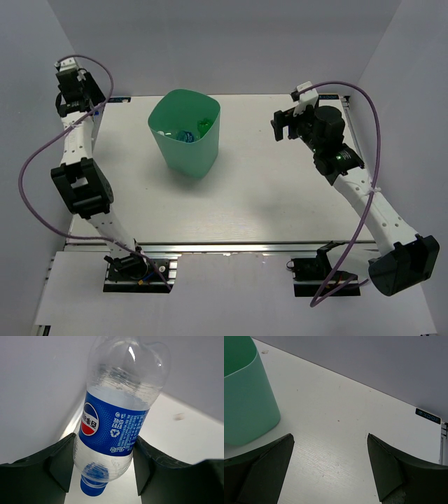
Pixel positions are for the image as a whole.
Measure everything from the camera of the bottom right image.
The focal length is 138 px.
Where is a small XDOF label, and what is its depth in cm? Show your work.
Location: (428, 417)
Opposite edges: (415, 410), (440, 421)
Span in the image = √((440 − 415)² + (421 − 410)²) = 27 px
Actual span ≈ 11.1 cm
Distance from the camera = focal length × actual span ÷ span in the image = 138 × 11.1 ÷ 27 = 56.7 cm
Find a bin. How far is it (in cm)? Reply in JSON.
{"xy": [245, 395], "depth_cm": 27.5}
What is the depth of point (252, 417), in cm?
34.0
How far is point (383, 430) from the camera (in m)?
0.511
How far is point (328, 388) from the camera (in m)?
0.567
